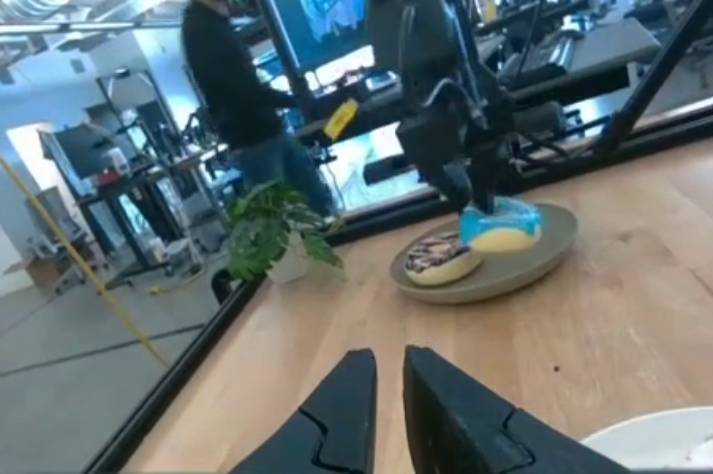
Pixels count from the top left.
Left or right of the gripper: the grey plate at (506, 272)? -> Right
